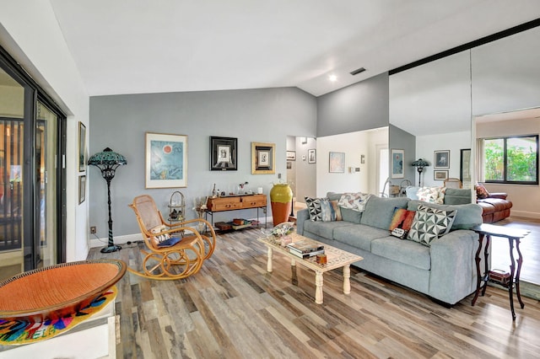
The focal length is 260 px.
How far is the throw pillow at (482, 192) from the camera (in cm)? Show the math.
Opposite edges: (481, 184), (481, 199)
Actual span ≈ 19.9 cm
Apparent span = 199 - 184 = 15 px
Distance from the camera = focal length * actual span / apparent span = 260 * 19.9 / 15 = 344.9 cm
